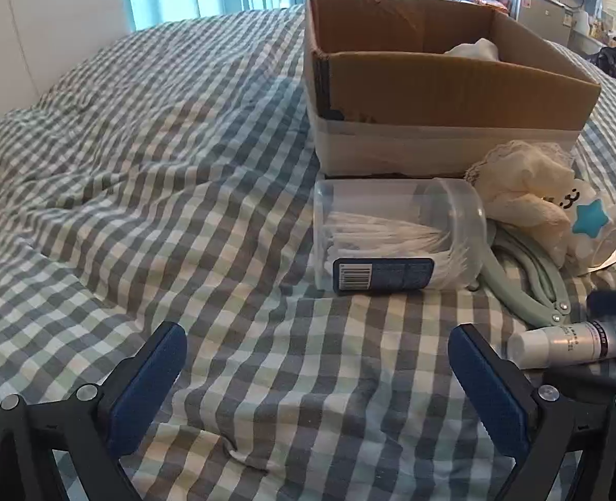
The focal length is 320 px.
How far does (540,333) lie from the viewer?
12.4cm

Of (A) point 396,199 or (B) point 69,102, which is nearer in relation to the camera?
(A) point 396,199

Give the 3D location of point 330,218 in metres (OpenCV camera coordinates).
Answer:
(0.012, -0.017, 0.169)

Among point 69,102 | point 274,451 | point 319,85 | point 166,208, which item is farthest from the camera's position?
point 69,102

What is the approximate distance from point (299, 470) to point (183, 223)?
0.156 meters

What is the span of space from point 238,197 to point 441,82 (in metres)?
0.141

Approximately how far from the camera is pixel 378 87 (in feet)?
0.479

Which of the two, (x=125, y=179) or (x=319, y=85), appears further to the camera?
(x=125, y=179)

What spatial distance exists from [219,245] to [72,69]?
59.2 centimetres

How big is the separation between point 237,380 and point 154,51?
1.789ft

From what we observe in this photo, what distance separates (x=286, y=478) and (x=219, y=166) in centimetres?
19.5

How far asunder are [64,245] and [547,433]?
10.55 inches

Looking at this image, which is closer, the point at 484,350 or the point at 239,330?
the point at 484,350

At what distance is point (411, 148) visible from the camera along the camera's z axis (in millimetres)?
180

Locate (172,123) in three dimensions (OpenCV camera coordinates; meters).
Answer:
(-0.130, -0.118, 0.265)

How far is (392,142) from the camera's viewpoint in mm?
177

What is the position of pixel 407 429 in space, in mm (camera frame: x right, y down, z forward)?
(40, 74, 112)

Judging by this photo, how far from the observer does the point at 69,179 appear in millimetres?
253

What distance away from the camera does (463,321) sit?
143mm

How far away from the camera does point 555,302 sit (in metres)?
0.144

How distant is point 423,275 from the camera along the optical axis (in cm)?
14.7

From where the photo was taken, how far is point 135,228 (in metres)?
0.194

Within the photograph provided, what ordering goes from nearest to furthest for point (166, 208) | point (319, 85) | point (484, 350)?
point (484, 350) < point (319, 85) < point (166, 208)
